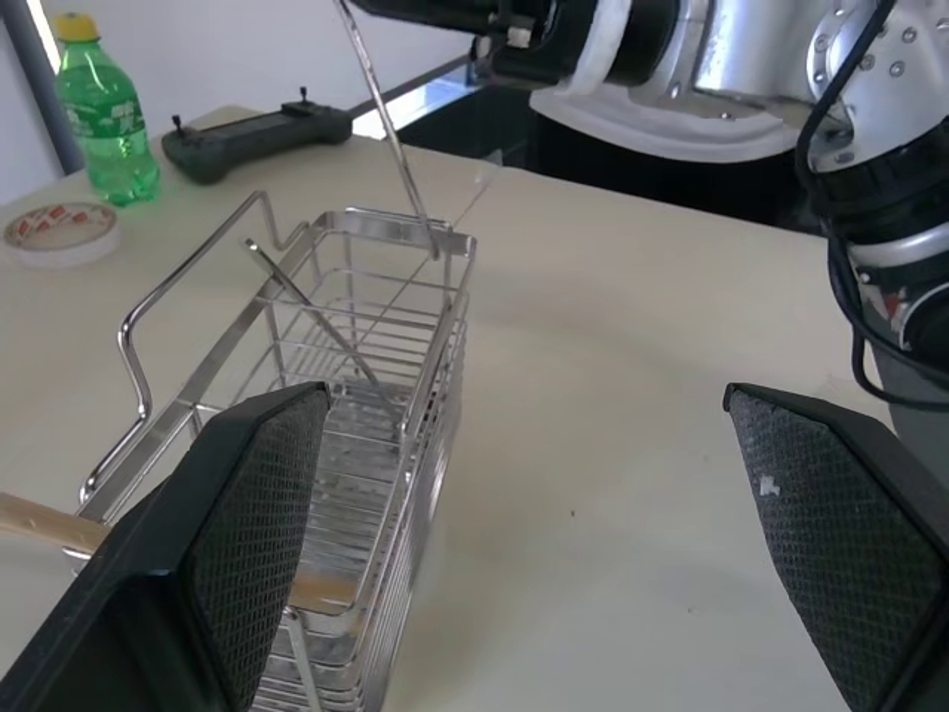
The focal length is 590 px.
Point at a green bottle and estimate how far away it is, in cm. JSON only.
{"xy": [106, 111], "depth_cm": 52.3}
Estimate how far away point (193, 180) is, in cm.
61.9
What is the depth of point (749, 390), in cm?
9.3
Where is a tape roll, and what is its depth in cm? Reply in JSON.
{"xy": [61, 232], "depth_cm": 51.9}
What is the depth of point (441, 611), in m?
0.288
